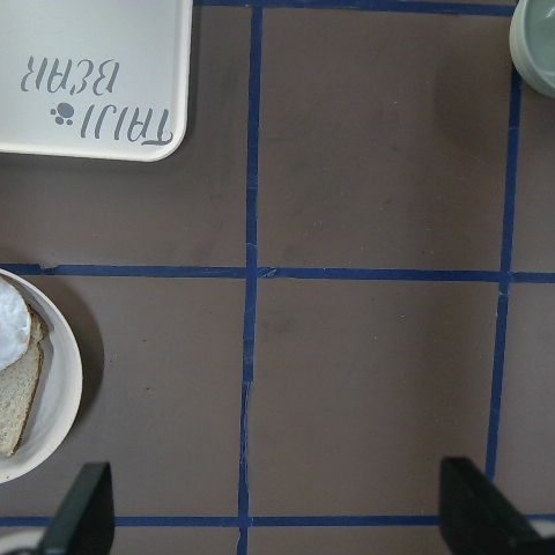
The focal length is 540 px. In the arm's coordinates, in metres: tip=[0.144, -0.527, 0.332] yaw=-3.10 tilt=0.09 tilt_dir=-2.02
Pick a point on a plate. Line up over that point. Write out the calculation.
Plate: pixel (63, 393)
Going straight down, the gripper lands at: (231, 328)
Offset right in the image ≈ -0.153 m
Offset up in the image ≈ -0.054 m
Image right, in the arm's axes = (cos(yaw), sin(yaw)) = (cos(-3.10), sin(-3.10)) = (-0.999, -0.042)
Image up, in the arm's axes = (-sin(yaw), cos(yaw)) = (0.042, -0.999)
Move = offset right * image right + offset up * image up = -0.153 * (-0.999, -0.042) + (-0.054) * (0.042, -0.999) = (0.151, 0.060) m
Target = tip + move = (0.144, -0.527) + (0.151, 0.060) = (0.295, -0.467) m
Distance to move = sqrt(0.151^2 + 0.060^2) = 0.162 m
Already lined up (within 0.02 m)? 0.162 >= 0.02, so no
